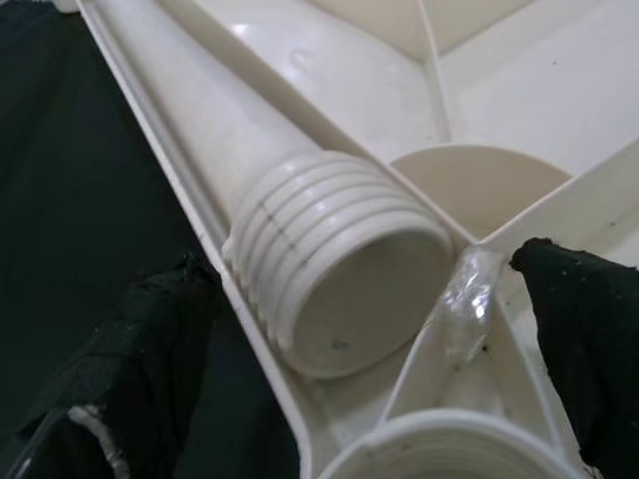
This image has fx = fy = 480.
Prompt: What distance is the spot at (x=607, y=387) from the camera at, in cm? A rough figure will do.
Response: approx. 7 centimeters

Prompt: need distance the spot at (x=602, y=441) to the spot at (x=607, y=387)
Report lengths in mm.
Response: approx. 8 millimeters

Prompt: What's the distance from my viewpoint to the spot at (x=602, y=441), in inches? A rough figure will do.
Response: approx. 3 inches

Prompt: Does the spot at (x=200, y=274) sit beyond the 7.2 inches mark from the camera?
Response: nope

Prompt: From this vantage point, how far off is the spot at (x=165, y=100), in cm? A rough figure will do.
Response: approx. 18 centimeters

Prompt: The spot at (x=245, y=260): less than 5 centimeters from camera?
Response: nope

